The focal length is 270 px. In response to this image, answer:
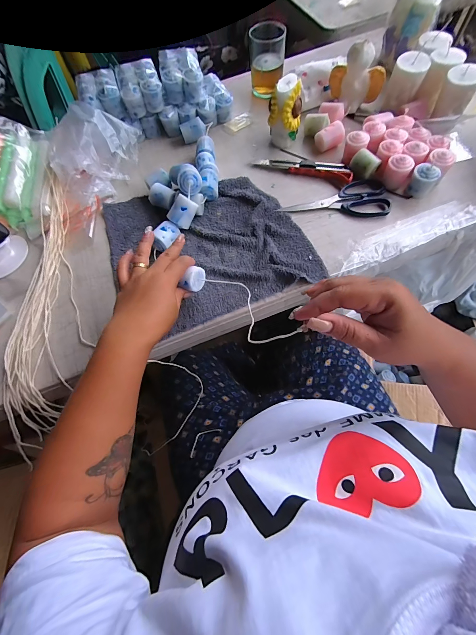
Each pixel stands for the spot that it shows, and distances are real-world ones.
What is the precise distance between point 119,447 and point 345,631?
0.770 feet

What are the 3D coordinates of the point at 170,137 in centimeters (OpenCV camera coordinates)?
(-14.4, -38.5, 58.5)

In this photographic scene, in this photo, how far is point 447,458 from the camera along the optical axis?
200 mm

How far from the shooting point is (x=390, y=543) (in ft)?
0.468

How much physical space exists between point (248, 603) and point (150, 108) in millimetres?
696

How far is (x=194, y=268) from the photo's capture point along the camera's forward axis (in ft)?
1.220

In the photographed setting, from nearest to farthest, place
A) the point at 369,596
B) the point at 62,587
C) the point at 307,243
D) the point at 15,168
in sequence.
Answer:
1. the point at 369,596
2. the point at 62,587
3. the point at 307,243
4. the point at 15,168

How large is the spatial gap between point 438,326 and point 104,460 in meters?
0.326

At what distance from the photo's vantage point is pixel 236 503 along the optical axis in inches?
8.09

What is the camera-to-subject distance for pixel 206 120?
22.10 inches

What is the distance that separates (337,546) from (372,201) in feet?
1.555

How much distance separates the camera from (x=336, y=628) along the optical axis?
11.6cm

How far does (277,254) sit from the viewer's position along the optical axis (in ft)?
1.397

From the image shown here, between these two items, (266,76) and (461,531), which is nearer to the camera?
(461,531)

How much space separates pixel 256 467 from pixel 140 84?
649mm

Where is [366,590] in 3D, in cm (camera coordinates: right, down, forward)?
(5.8, 12.3, 12.3)

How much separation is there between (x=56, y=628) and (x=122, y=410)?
0.150 metres

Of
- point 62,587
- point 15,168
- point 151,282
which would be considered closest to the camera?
point 62,587

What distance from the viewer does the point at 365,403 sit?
0.436 meters

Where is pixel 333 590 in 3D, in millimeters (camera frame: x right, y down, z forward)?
(44, 128, 128)

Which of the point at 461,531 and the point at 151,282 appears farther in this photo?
the point at 151,282

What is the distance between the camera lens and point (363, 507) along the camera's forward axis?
0.610 feet

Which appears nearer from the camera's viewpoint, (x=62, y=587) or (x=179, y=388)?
(x=62, y=587)
